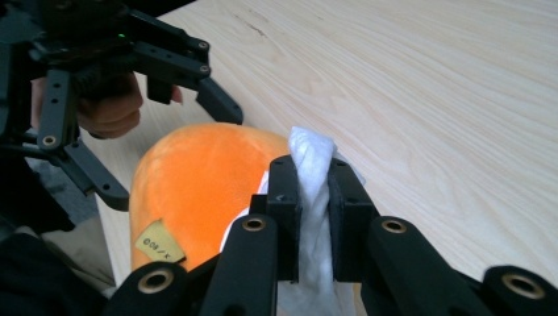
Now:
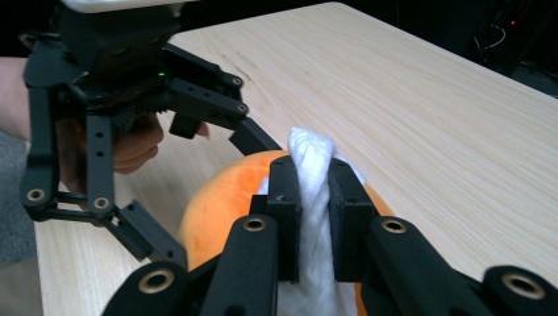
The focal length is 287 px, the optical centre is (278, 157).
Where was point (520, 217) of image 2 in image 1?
[551, 130]
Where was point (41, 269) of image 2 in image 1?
[100, 211]
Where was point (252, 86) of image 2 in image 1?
[264, 40]
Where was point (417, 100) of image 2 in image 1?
[439, 26]
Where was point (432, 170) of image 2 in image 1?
[450, 94]
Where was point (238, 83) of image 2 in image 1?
moved
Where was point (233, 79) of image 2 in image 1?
moved
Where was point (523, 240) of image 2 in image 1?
[551, 152]
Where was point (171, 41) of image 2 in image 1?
[184, 10]
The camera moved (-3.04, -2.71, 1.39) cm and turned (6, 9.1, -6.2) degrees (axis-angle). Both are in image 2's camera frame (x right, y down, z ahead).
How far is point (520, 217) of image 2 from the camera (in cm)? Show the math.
In image 1: (551, 130)
Lens distortion: small
Corrected for the turn = (551, 130) rotated by (-6, -9.1, 6.2) degrees = (475, 185)
Disparity in x = 475 - 520 = -45 px
Pixels from centre = 475 - 278 = 197 px
Depth = (focal length × move right - pixels from centre × move ahead) / disparity = (287 × (-3.04) - 197 × 1.39) / (-45) = (-872.48 - 273.83) / (-45) = -1146.31 / (-45) = 25.5 cm
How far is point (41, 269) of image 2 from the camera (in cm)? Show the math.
In image 1: (100, 211)
Lens distortion: small
Corrected for the turn = (100, 211) rotated by (-6, -9.1, 6.2) degrees = (16, 226)
Disparity in y = 226 - 269 = -43 px
Pixels from centre = 226 - 157 = 69 px
Depth = (focal length × move down - pixels from centre × move ahead) / disparity = (287 × (-2.71) - 69 × 1.39) / (-43) = (-777.77 - 95.91) / (-43) = -873.68 / (-43) = 20.3 cm
